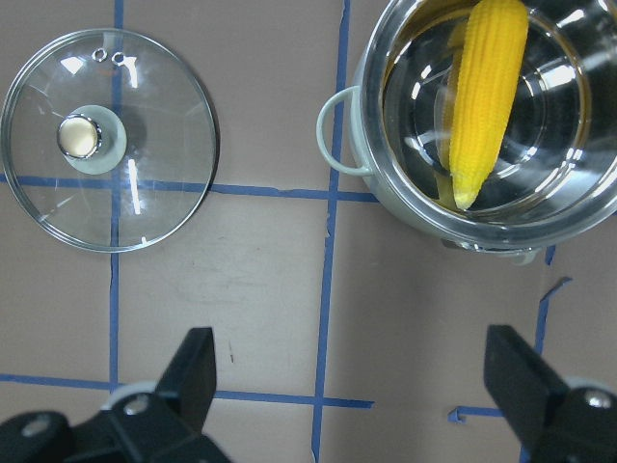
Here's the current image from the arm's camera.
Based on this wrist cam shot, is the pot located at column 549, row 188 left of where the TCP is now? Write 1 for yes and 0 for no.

0

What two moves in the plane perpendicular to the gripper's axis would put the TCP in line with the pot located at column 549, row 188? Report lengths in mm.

194 mm right and 24 mm up

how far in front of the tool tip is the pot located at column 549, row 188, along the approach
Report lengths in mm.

263 mm

